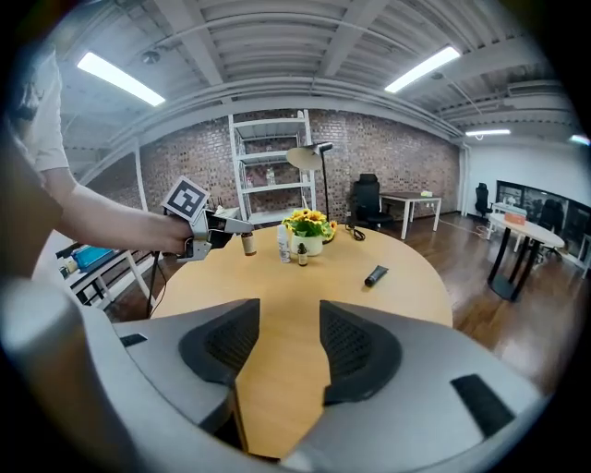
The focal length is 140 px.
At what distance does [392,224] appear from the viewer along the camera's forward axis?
278.6 centimetres

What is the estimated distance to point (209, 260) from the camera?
1.871 feet

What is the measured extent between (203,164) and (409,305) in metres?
2.887

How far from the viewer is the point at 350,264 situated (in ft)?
1.483

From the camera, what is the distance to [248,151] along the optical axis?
2099 mm

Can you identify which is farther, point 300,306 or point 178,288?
point 178,288

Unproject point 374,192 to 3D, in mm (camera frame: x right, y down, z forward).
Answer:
(1411, -663, 2177)

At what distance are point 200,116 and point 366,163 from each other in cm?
314.5

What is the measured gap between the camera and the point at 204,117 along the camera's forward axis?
5.706 feet

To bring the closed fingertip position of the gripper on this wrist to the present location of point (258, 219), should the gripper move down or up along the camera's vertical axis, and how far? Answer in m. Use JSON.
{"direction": "up", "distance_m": 0.212}

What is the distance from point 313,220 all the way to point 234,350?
0.476 metres

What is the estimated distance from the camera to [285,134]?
2.047m

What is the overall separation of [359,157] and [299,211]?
256.7 cm

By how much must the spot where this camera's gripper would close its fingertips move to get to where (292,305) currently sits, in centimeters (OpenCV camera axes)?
(0.5, 13.0, 21.2)

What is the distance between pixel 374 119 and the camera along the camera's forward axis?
7.030ft

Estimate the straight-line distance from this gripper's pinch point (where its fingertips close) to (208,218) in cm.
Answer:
22.9

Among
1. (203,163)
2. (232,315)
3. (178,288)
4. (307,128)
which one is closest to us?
(232,315)

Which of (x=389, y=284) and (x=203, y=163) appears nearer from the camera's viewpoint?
(x=389, y=284)

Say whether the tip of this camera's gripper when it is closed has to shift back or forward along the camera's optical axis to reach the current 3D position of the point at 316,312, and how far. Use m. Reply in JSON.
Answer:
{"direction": "forward", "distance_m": 0.184}

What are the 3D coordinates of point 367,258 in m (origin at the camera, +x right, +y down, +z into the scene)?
(0.272, 0.101, 0.472)

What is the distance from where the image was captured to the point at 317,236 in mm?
515

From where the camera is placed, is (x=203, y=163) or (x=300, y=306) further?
(x=203, y=163)

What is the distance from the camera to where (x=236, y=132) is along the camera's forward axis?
1.644 meters

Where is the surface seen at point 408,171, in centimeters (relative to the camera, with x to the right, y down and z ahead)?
(266.9, -137.4, 253.3)

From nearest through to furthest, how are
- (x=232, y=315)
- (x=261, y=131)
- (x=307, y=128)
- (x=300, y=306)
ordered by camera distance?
(x=232, y=315)
(x=300, y=306)
(x=307, y=128)
(x=261, y=131)

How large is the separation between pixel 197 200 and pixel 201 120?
2749 mm

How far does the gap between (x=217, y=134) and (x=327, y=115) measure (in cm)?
197.1
